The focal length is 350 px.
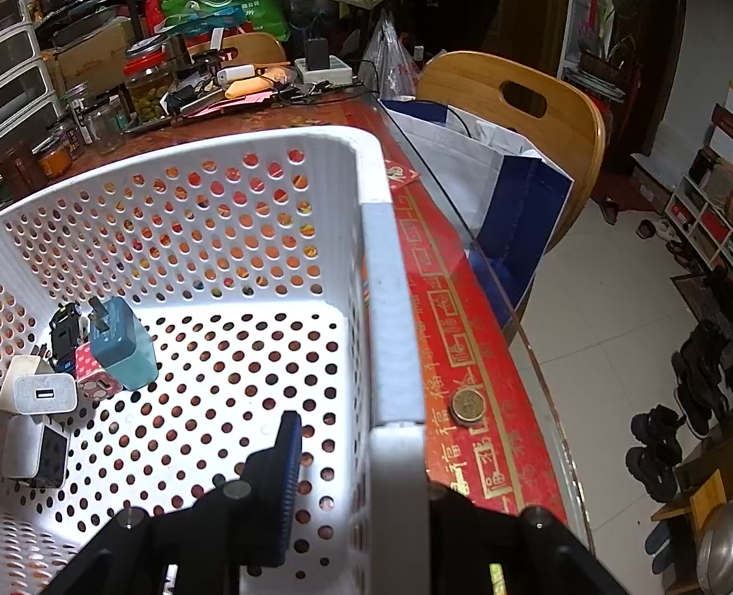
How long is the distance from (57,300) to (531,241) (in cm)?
60.2

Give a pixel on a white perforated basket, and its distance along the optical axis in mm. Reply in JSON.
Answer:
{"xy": [380, 259], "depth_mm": 98}

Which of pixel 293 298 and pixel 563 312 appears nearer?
pixel 293 298

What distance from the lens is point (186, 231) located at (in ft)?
0.634

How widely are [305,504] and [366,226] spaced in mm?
134

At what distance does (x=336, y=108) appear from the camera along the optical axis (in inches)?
20.82

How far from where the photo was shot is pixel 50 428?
5.73 inches

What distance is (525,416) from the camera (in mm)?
203

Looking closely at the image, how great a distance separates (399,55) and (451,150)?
1.394 ft

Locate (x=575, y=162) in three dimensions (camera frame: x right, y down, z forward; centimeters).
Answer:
(29.5, -19.5, 41.2)

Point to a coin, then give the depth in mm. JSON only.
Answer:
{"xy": [468, 405], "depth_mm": 204}

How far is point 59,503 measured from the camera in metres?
0.132

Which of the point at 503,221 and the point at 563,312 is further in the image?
the point at 563,312

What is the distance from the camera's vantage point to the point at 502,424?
7.87 inches

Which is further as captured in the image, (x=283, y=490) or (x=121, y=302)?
(x=121, y=302)

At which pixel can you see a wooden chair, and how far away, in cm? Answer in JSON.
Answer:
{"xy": [512, 110], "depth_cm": 51.9}

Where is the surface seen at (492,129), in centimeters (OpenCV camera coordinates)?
(22.0, -29.2, 54.0)

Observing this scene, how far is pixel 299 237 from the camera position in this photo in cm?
20.0

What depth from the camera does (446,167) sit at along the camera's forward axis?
498 millimetres

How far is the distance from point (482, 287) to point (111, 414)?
0.284 m
